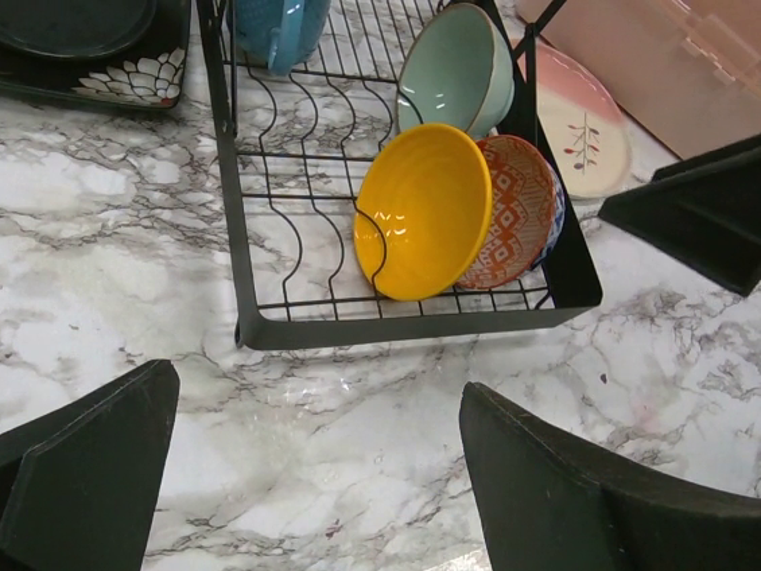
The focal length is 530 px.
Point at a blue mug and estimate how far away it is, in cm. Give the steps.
Pixel: (278, 30)
Endpoints: (237, 37), (318, 37)
Apparent size = 318 − 237 = 81 px
Real size ≈ 6.6 cm
Distance = focal length × real size ÷ apparent size = 530 × 6.6 ÷ 81 = 43.2 cm
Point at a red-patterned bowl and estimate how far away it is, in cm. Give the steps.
Pixel: (523, 181)
Endpoints: (501, 284), (521, 139)
Apparent size = √((521 − 501)² + (284 − 139)²) = 146 px
Real size ≈ 10.5 cm
Distance = focal length × real size ÷ apparent size = 530 × 10.5 ÷ 146 = 38.1 cm
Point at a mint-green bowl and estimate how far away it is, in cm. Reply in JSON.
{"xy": [457, 73], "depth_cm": 44.8}
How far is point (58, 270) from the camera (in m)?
0.353
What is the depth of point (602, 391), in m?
0.475
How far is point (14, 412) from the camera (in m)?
0.315
